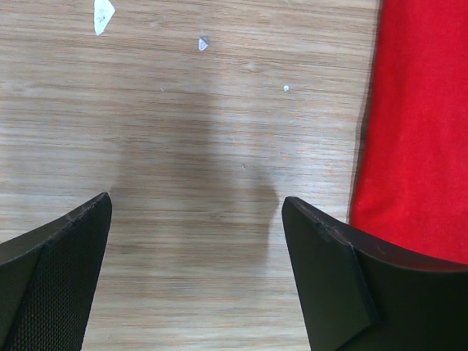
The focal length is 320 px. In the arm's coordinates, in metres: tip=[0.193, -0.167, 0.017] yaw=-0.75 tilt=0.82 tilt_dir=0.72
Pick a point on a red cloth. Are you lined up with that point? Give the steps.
Red cloth: at (411, 201)
Spot straight below the gripper: (198, 202)
Error right in the image: about 0.110 m
Error up in the image: about -0.001 m
Image right, in the arm's axes = (cos(yaw), sin(yaw)) = (cos(-0.75), sin(-0.75)) = (0.732, -0.682)
Image up, in the arm's axes = (-sin(yaw), cos(yaw)) = (0.682, 0.732)
Move = error right * image right + error up * image up = 0.110 * (0.732, -0.682) + (-0.001) * (0.682, 0.732) = (0.080, -0.076) m
Goal = tip + move = (0.193, -0.167) + (0.080, -0.076) = (0.273, -0.243) m
Length of the move = sqrt(0.080^2 + (-0.076)^2) = 0.110 m
Lined up (within 0.02 m)? 0.110 >= 0.02, so no
